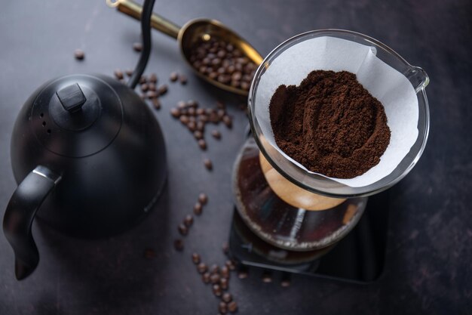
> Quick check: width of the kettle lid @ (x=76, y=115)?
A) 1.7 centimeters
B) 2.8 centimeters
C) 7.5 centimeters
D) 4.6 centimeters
C
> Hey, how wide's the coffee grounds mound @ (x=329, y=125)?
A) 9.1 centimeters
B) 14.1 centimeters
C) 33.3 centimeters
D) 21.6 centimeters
A
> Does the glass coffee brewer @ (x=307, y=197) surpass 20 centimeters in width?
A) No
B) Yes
A
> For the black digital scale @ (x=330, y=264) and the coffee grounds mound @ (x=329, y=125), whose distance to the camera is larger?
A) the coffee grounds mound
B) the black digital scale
B
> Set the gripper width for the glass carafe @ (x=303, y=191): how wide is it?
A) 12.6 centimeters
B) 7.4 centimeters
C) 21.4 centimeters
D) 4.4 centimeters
A
